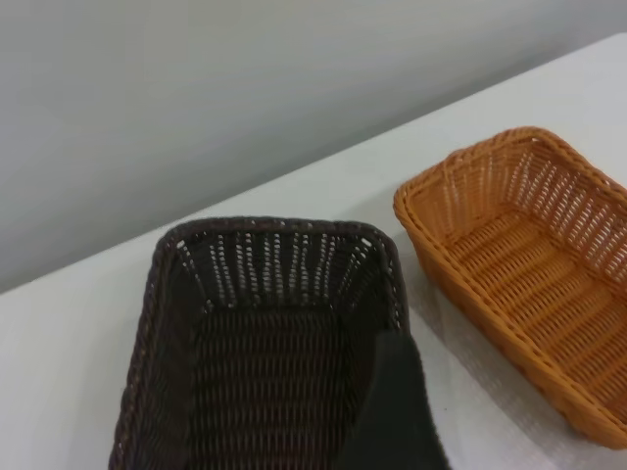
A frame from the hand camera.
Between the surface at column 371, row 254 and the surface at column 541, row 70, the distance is 48.9 cm.
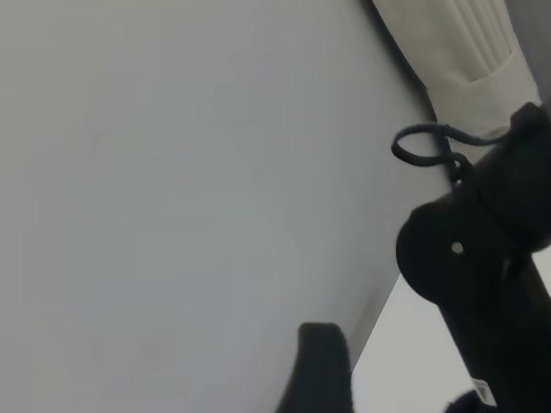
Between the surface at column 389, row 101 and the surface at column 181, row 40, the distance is 47.0 cm.
